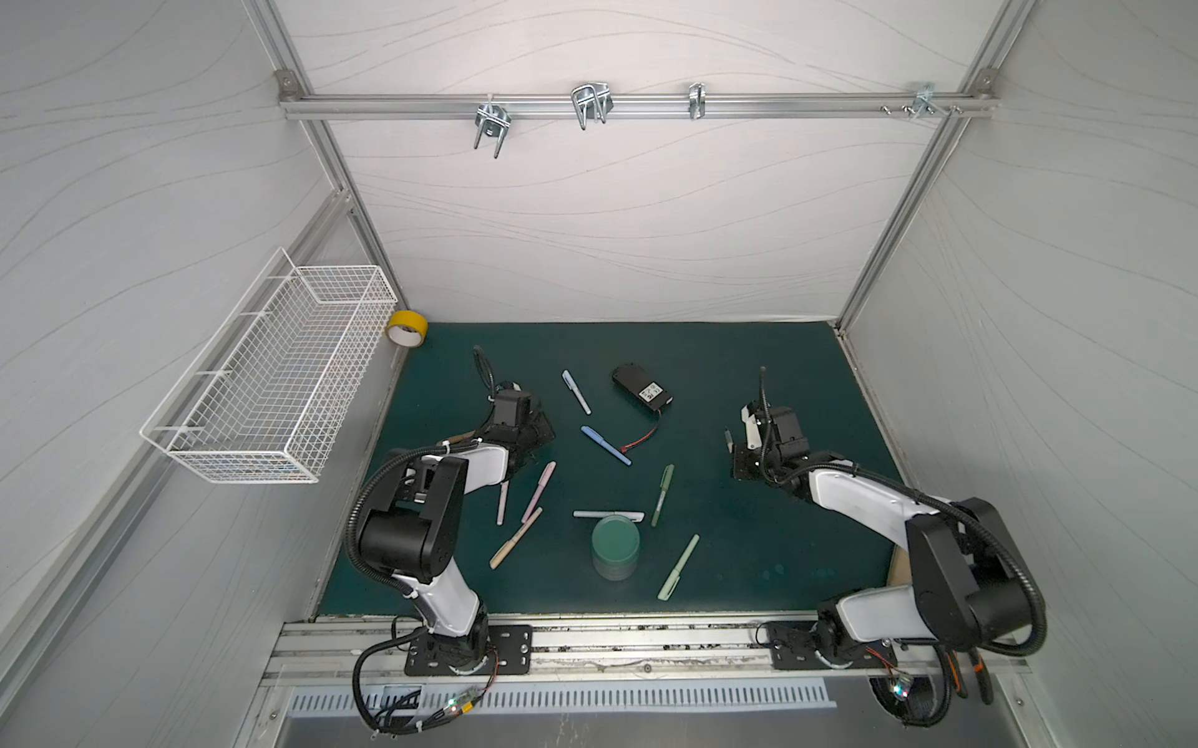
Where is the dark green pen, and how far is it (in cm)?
(665, 480), 94.2 cm
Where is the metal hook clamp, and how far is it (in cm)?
(591, 100), 78.3 cm
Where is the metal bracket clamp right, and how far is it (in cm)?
(923, 100), 78.3 cm
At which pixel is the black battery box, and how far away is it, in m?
(648, 392), 1.074 m
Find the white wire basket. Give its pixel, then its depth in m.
(271, 397), 0.696 m
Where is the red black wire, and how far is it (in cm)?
(623, 449), 99.4 cm
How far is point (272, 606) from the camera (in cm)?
75.1
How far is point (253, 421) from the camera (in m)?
0.668
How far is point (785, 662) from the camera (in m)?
0.739
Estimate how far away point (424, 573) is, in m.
0.474
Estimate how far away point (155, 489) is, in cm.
53.2
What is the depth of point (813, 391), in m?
1.118
